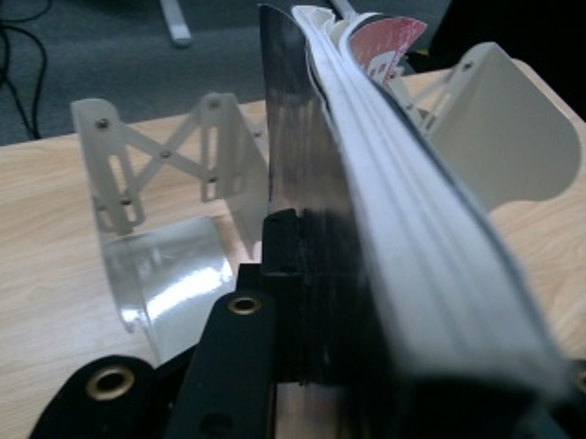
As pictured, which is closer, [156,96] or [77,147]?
[77,147]

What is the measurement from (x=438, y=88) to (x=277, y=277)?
35.0 cm

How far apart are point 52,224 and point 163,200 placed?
107mm

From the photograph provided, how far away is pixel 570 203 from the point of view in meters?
0.504

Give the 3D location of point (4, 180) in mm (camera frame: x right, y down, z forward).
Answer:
(-292, -40, 384)

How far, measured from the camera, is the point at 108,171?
29.2 cm

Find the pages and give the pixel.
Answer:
(423,247)

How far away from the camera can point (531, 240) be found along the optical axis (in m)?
0.464

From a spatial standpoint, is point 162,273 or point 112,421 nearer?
point 112,421

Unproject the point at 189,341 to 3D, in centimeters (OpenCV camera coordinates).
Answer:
(-8.9, 10.5, 33.8)

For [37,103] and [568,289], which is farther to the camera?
[37,103]

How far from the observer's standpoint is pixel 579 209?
50.2 cm

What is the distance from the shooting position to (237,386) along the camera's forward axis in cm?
5.7

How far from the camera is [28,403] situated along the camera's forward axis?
293mm

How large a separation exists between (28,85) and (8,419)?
4.225 feet

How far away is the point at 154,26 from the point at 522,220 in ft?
4.870

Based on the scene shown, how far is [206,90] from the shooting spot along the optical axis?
136.0 cm

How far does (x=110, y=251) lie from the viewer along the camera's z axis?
36.1 centimetres
